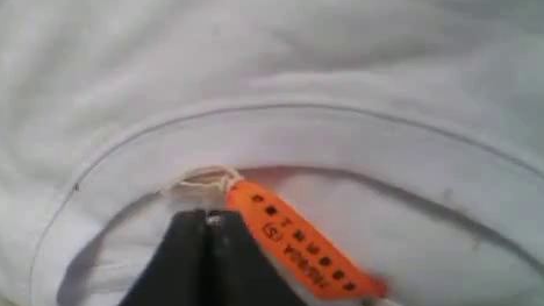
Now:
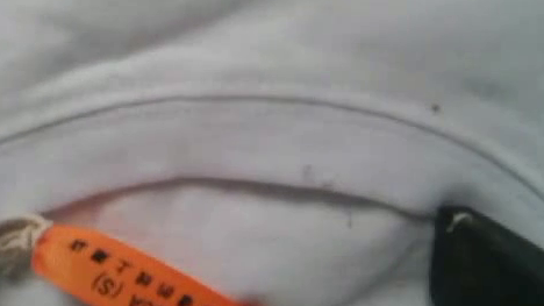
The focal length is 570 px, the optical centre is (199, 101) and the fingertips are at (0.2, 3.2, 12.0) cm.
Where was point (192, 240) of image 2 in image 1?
[343, 221]
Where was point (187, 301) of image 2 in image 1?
[327, 261]
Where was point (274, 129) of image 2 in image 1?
[429, 154]
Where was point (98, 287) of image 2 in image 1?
[265, 231]
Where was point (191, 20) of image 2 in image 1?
[380, 56]
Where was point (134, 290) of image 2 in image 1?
[290, 241]
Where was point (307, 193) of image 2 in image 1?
[443, 212]
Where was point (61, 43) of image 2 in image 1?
[283, 53]
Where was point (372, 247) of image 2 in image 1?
[491, 273]
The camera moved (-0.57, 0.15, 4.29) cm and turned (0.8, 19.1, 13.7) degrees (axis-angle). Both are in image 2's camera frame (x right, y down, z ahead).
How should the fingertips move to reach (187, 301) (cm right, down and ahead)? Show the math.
Match in image 1: (327, 261)
Lens distortion: small
With the camera's turn undone = (327, 261) rotated by (-0.8, -19.1, -13.7) degrees = (171, 253)
Disparity in y = 253 - 301 = -48 px
Pixels from centre = 253 - 101 = 152 px
Depth = (focal length × move down - pixels from centre × move ahead) / disparity = (570 × 0.15 - 152 × 4.29) / (-48) = (85.5 - 652.08) / (-48) = -566.58 / (-48) = 11.8 cm
Right of the camera = (x - centre x) × depth / focal length = (187 - 199) × 11.8 / 570 = -0.2 cm
Down from the camera = (y - centre y) × depth / focal length = (301 - 101) × 11.8 / 570 = 4.1 cm
From the fingertips = (right, down, depth) - fingertips = (-0.2, 4.1, 11.8) - (0.2, 3.2, 12.0) = (-0.4, 0.9, -0.2) cm
Between the fingers? yes
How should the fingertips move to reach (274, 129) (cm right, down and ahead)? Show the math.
Match in image 1: (429, 154)
Lens distortion: small, but the shift is too small to rely on once the turn is undone
Depth by eye ≈ 11.4 cm
Right of the camera = (x - centre x) × depth / focal length = (274 - 199) × 11.4 / 570 = 1.5 cm
Down from the camera = (y - centre y) × depth / focal length = (129 - 101) × 11.4 / 570 = 0.6 cm
From the fingertips = (right, down, depth) - fingertips = (1.5, 0.6, 11.4) - (0.2, 3.2, 12.0) = (1.3, -2.6, -0.6) cm
Between the fingers? no
